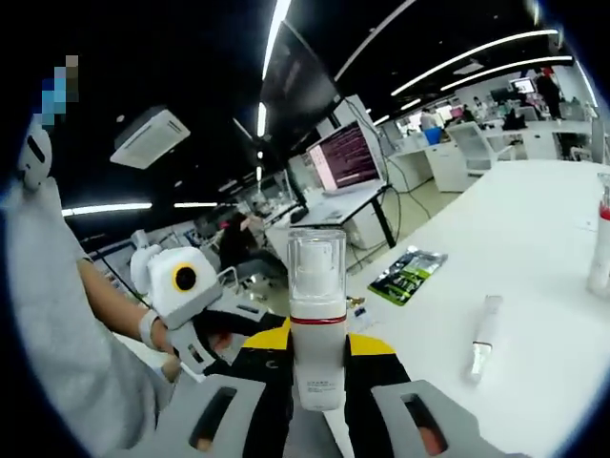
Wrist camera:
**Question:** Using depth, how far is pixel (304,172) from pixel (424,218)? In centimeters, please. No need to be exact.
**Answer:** 348 centimeters

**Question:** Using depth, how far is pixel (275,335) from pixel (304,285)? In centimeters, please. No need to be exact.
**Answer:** 3 centimeters

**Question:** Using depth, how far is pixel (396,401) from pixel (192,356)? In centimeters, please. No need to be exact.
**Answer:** 16 centimeters

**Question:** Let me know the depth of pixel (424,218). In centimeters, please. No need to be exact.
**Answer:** 219 centimeters

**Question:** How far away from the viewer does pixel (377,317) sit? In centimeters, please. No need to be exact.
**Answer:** 32 centimeters

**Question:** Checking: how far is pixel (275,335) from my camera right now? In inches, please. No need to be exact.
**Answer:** 4 inches

